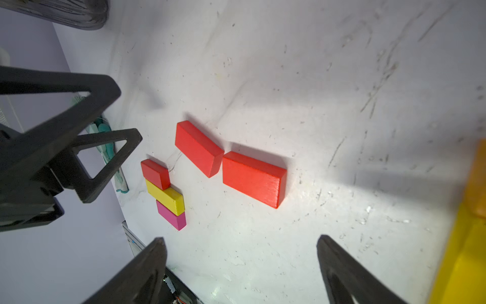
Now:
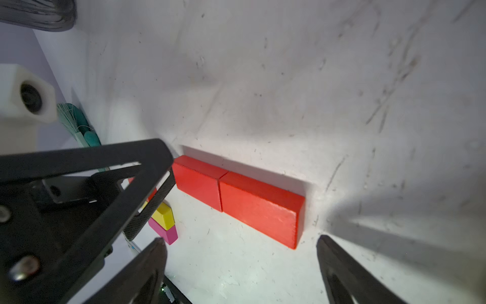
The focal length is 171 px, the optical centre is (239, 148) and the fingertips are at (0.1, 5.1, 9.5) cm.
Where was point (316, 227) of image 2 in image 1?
[319, 200]
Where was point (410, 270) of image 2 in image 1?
[392, 228]
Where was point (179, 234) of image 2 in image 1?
[189, 220]
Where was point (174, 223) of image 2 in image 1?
[184, 210]
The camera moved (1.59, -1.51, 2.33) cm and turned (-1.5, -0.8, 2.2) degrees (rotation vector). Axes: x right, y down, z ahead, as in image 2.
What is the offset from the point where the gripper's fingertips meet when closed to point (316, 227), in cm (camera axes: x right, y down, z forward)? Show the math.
Match in image 1: (319, 200)
Lens distortion: small
With the camera's turn undone = (319, 200) rotated by (1.5, 0.8, -2.2) degrees = (323, 192)
Parallax in y = 192 - 227 = -35 px
Pixels from centre = 192 - 148 = 44 px
Depth = (focal length * move down - pixels from centre * move ahead) / parallax = (171 * (-1.51) - 44 * 2.33) / (-35) = (-258.21 - 102.52) / (-35) = -360.73 / (-35) = 10.3 cm
Right of the camera ~ 4.6 cm
Down from the camera ~ 4.4 cm
From the fingertips = (right, down, depth) - fingertips = (4.6, 4.4, 10.3) - (0.1, 5.1, 9.5) = (4.5, -0.7, 0.8) cm
Would closing now pinch that exact spot? maybe
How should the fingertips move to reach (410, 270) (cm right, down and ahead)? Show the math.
Match in image 1: (392, 228)
Lens distortion: small
With the camera's turn undone = (392, 228) rotated by (1.5, 0.8, -2.2) degrees = (397, 218)
Parallax in y = 218 - 270 = -52 px
Pixels from centre = 218 - 148 = 70 px
Depth = (focal length * move down - pixels from centre * move ahead) / parallax = (171 * (-1.51) - 70 * 2.33) / (-52) = (-258.21 - 163.1) / (-52) = -421.31 / (-52) = 8.1 cm
Right of the camera ~ 8.1 cm
Down from the camera ~ 5.4 cm
From the fingertips = (right, down, depth) - fingertips = (8.1, 5.4, 8.1) - (0.1, 5.1, 9.5) = (8.0, 0.3, -1.4) cm
Would closing now pinch that exact spot? no
